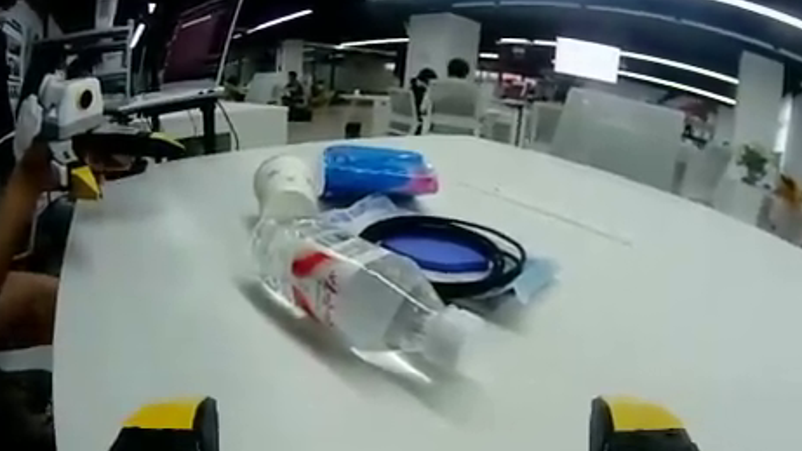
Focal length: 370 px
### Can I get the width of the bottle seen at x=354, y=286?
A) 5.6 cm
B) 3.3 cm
A

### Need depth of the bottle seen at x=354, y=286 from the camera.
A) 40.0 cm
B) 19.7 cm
B

